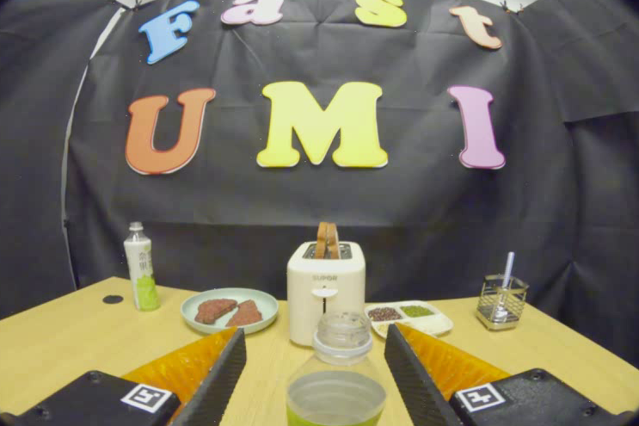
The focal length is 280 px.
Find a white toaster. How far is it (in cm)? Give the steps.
Position in the image: (324, 278)
Edges: (287, 294), (364, 294)
Size in the image = 364 - 287 = 77 px
Actual size ≈ 11.9 cm
Depth = focal length × actual size / size in the image = 280 × 11.9 / 77 = 43.3 cm
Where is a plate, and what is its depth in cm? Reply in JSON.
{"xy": [221, 293], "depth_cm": 58.8}
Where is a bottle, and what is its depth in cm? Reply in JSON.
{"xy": [137, 243], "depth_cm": 48.0}
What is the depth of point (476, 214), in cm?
66.9
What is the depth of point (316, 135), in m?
0.698
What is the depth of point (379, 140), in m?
0.689
